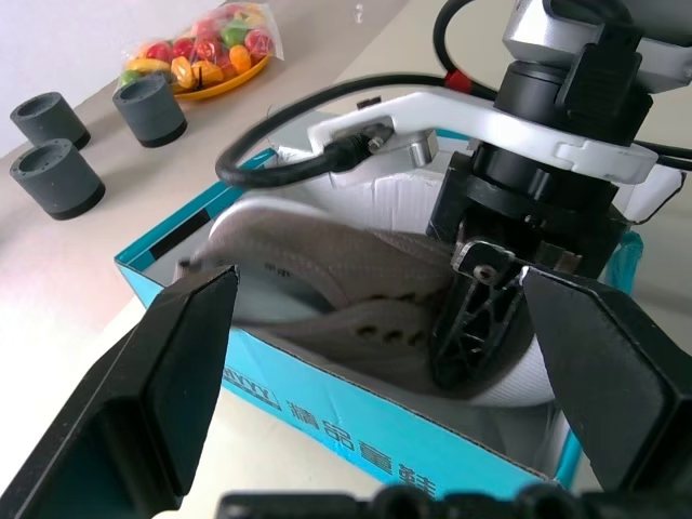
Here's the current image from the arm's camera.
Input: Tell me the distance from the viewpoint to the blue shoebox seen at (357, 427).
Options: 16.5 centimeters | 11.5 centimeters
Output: 16.5 centimeters
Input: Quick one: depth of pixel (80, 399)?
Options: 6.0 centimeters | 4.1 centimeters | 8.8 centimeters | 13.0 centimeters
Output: 6.0 centimeters
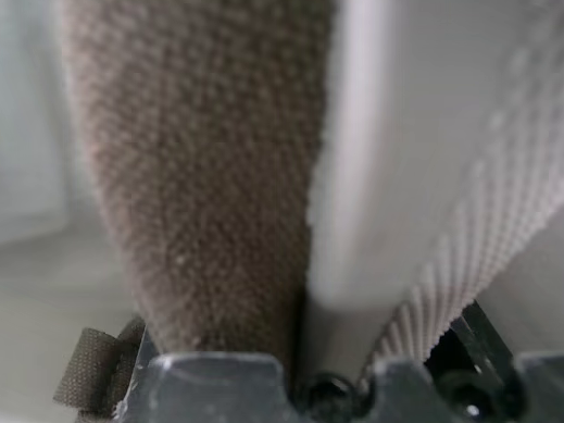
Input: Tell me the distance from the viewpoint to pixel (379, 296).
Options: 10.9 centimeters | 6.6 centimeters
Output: 6.6 centimeters
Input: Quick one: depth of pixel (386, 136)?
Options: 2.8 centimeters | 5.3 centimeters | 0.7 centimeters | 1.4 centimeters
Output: 5.3 centimeters
